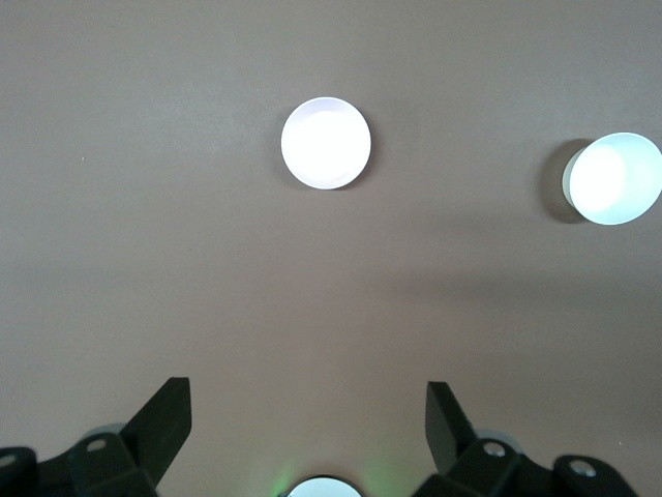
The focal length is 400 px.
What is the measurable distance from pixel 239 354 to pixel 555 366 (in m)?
0.501

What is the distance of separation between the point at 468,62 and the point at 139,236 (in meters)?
0.546

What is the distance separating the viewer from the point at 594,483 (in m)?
0.091

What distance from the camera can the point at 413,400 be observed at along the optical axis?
646 millimetres

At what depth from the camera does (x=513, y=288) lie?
60.1 centimetres

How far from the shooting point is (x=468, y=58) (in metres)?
0.542

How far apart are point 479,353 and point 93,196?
646 millimetres

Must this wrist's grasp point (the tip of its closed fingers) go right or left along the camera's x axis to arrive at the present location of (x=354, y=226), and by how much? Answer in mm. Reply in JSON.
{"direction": "right", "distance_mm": 40}

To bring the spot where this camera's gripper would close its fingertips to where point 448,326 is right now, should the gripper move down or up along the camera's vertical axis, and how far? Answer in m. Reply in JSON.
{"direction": "down", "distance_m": 0.052}

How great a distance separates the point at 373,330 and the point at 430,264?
0.136 metres

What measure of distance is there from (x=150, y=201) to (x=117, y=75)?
18.5cm

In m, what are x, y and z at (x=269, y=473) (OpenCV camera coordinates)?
(-0.113, 0.384, 0.694)

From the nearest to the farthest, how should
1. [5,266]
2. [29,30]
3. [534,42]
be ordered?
[534,42], [29,30], [5,266]

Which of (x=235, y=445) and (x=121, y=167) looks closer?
(x=121, y=167)

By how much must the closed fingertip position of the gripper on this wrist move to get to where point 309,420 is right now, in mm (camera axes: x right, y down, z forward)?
(-31, 218, 503)

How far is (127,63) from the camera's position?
57.2 cm

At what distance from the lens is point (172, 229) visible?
61.7 centimetres

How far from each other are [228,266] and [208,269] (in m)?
0.032

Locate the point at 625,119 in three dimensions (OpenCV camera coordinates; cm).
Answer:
(39.9, -18.3, 54.4)

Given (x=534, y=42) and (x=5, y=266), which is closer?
(x=534, y=42)

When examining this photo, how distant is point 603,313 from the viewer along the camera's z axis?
599mm

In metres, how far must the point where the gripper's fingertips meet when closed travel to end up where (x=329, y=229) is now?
0.449

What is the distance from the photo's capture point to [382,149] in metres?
0.575

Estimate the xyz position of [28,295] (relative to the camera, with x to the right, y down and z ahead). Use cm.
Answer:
(-50.4, 7.0, 65.5)

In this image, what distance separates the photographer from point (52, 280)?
25.45 inches

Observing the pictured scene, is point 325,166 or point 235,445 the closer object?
point 325,166

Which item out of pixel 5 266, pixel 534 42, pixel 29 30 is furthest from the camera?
pixel 5 266
